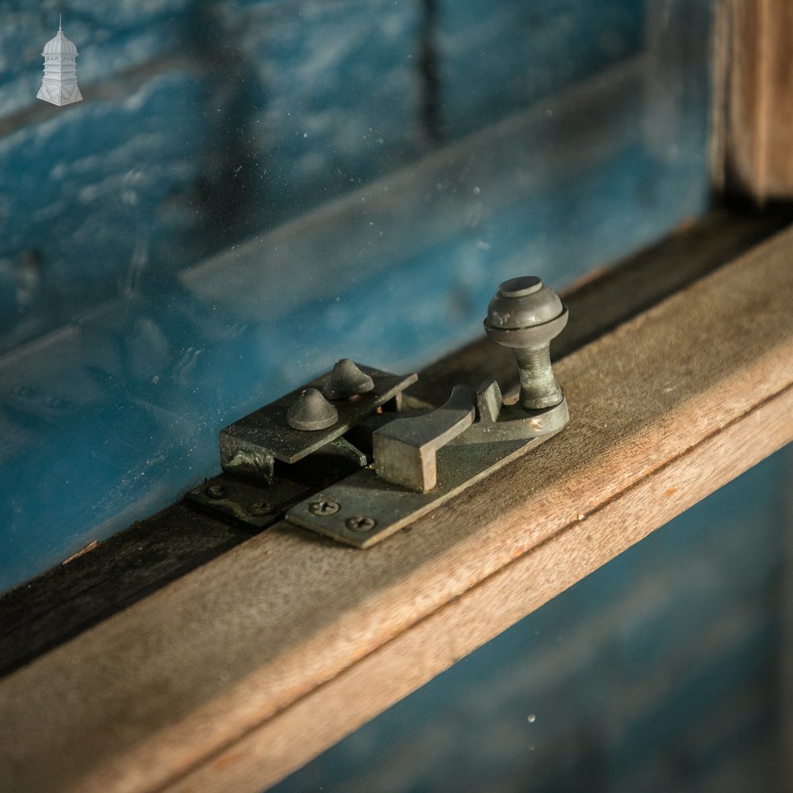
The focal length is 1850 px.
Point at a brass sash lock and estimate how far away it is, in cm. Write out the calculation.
Position in the image: (390, 441)
Edge pixels: (203, 507), (549, 368)
Size in pixels = √((549 − 203)² + (507 − 368)²) = 373 px
Physical size ≈ 7.0 cm
Depth = focal length × physical size ÷ size in pixels = 1850 × 7.0 ÷ 373 = 34.7 cm
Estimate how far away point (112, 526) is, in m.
0.346
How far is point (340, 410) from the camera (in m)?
0.352
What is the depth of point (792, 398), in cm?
38.7
